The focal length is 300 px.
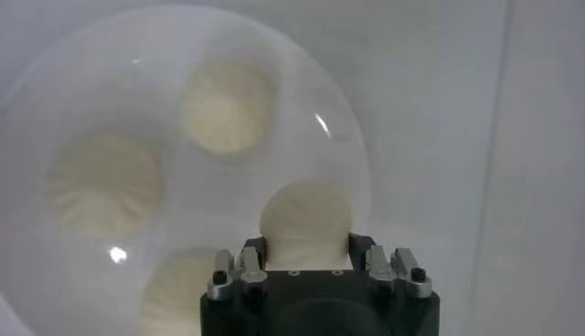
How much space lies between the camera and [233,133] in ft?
0.885

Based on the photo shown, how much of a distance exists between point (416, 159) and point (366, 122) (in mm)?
76

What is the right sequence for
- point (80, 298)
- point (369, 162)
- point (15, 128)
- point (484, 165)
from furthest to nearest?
point (484, 165)
point (369, 162)
point (80, 298)
point (15, 128)

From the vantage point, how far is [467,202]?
36.8 cm

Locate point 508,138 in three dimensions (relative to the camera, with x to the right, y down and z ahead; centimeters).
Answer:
(27.4, -4.5, 38.2)

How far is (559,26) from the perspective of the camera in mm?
375

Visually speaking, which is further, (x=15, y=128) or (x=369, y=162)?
(x=369, y=162)

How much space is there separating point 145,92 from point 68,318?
187mm

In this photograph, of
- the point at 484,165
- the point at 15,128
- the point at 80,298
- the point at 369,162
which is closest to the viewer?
the point at 15,128

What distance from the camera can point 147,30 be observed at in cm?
23.0

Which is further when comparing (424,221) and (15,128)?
(424,221)

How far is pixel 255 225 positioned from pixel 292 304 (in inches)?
5.71

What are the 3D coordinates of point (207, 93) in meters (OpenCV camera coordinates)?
(-0.076, -0.069, 0.260)

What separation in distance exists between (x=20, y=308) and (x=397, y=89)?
386 millimetres

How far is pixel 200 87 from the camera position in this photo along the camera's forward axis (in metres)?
0.257

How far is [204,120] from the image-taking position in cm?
26.1

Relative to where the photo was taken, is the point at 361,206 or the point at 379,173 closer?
the point at 361,206

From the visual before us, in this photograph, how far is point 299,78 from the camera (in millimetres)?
273

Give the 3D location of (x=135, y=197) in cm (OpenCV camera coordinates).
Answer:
(-13.0, 2.0, 24.5)

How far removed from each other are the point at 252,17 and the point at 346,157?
0.157 meters

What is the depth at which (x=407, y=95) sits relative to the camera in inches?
13.15

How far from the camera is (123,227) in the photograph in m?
0.243

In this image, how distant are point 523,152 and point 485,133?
0.056 metres
